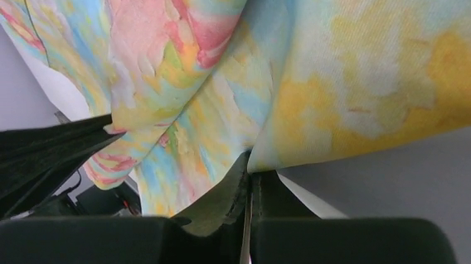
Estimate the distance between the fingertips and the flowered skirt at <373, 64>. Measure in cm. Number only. 8.4
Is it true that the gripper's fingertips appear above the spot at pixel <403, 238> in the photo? yes
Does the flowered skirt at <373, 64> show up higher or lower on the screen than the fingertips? higher
